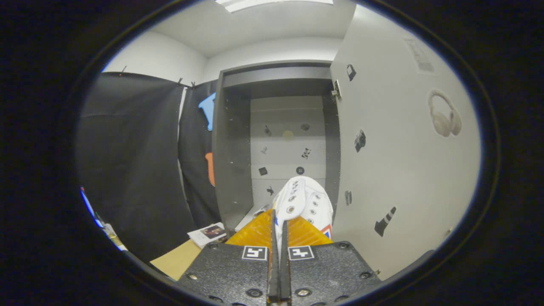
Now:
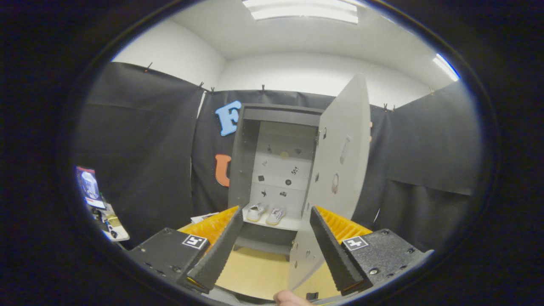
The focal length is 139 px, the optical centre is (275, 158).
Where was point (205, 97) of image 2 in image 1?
[186, 94]
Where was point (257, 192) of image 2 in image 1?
[261, 191]
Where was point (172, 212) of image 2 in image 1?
[170, 228]
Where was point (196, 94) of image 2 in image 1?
[176, 91]
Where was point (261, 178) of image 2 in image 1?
[263, 171]
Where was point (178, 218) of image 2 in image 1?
[177, 233]
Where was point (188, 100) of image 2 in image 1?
[167, 99]
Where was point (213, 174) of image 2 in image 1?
[206, 178]
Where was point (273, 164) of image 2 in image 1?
[276, 149]
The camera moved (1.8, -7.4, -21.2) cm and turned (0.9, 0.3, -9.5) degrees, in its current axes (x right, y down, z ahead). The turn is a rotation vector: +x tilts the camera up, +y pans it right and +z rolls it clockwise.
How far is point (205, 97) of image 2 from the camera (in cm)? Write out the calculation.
Same point in image 1: (186, 94)
Lens distortion: too large to triangulate
Estimated depth ~ 119.3 cm
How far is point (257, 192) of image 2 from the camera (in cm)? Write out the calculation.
Same point in image 1: (261, 191)
Lens distortion: too large to triangulate
Estimated depth ~ 81.9 cm
